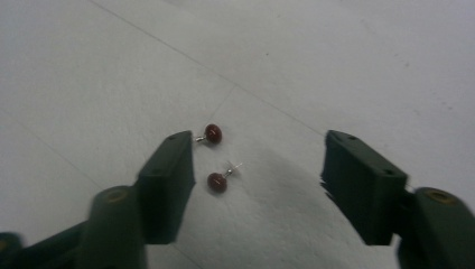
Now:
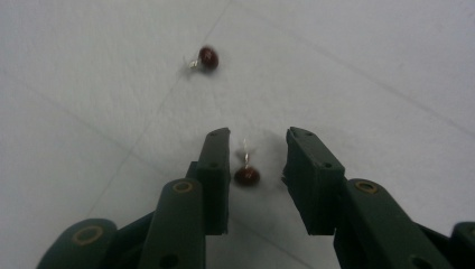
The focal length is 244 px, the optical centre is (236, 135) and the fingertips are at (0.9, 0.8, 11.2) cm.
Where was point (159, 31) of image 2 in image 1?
[172, 108]
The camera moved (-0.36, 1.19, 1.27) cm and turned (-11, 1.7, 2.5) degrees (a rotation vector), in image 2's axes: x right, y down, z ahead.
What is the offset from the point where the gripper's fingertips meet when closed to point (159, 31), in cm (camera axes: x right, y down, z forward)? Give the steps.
Match in image 1: (172, 108)
Lens distortion: small
Corrected for the turn = (172, 108) rotated by (11, -1.7, -2.5) degrees = (159, 62)
Disparity in y = 62 - 31 = 31 px
Pixels from centre = 62 - 135 = -73 px
Depth = (focal length * move down - pixels from centre * move ahead) / disparity = (244 * 1.19 - (-73) * 1.27) / 31 = (290.36 - (-92.71)) / 31 = 383.07 / 31 = 12.4 cm
Right of the camera = (x - centre x) * depth / focal length = (159 - 236) * 12.4 / 244 = -3.9 cm
Down from the camera = (y - centre y) * depth / focal length = (31 - 135) * 12.4 / 244 = -5.3 cm
Offset = (right, down, depth) - fingertips = (-3.9, -5.3, 12.4) - (0.9, 0.8, 11.2) = (-4.8, -6.1, 1.2) cm
Would the fingertips close on that exact spot? no
